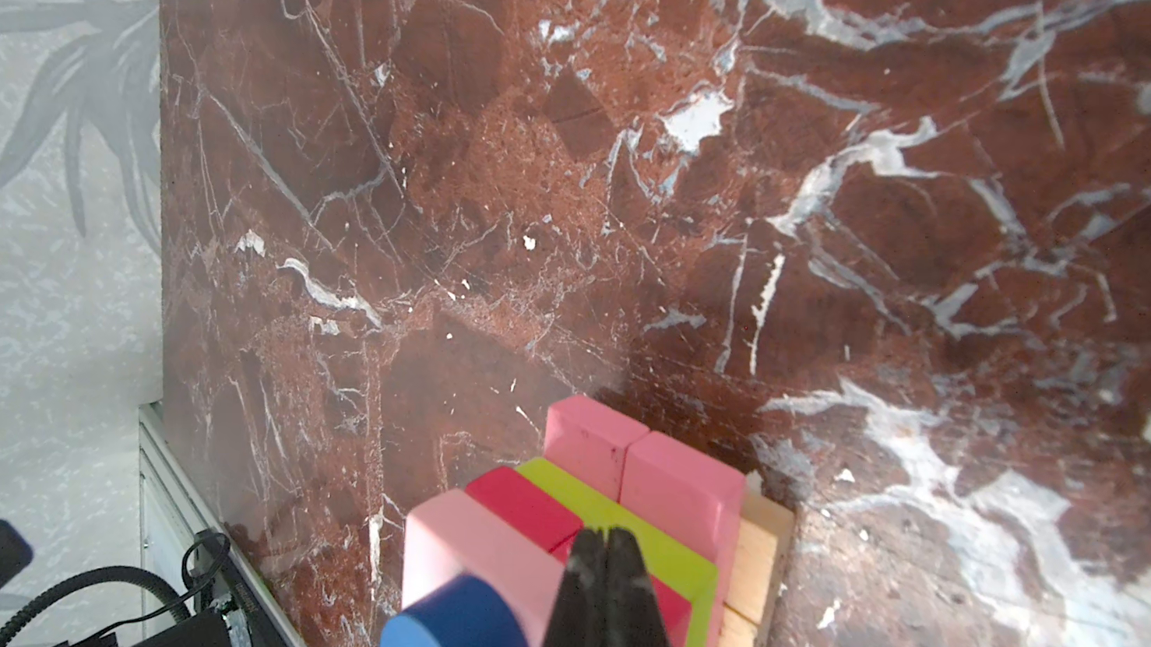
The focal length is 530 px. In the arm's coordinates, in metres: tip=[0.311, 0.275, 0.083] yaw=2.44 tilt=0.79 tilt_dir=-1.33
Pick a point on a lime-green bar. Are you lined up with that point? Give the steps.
Lime-green bar: at (676, 565)
Where the gripper would land if lowered straight down: (721, 456)
Offset right in the picture ≈ -0.003 m
Offset up in the picture ≈ -0.020 m
Picture right, in the arm's axes = (cos(yaw), sin(yaw)) = (cos(2.44), sin(2.44)) = (-0.764, 0.645)
Picture up, in the arm's axes = (-sin(yaw), cos(yaw)) = (-0.645, -0.764)
Move = offset right * picture right + offset up * picture up = -0.003 * (-0.764, 0.645) + (-0.020) * (-0.645, -0.764) = (0.015, 0.013) m
Goal = tip + move = (0.311, 0.275) + (0.015, 0.013) = (0.326, 0.288) m
Length of the move = sqrt(0.015^2 + 0.013^2) = 0.01985 m
Lined up (within 0.02 m)? 0.01985 < 0.02, so yes
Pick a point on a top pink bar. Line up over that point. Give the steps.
Top pink bar: at (588, 432)
Where the gripper would land if lowered straight down: (721, 456)
Offset right in the picture ≈ -0.036 m
Offset up in the picture ≈ 0.001 m
Picture right, in the arm's axes = (cos(yaw), sin(yaw)) = (cos(2.44), sin(2.44)) = (-0.764, 0.645)
Picture up, in the arm's axes = (-sin(yaw), cos(yaw)) = (-0.645, -0.764)
Move = offset right * picture right + offset up * picture up = -0.036 * (-0.764, 0.645) + 0.001 * (-0.645, -0.764) = (0.027, -0.024) m
Goal = tip + move = (0.311, 0.275) + (0.027, -0.024) = (0.338, 0.251) m
Length of the move = sqrt(0.027^2 + (-0.024)^2) = 0.036 m
Lined up before moving (within 0.02 m)? 0.036 >= 0.02, so no
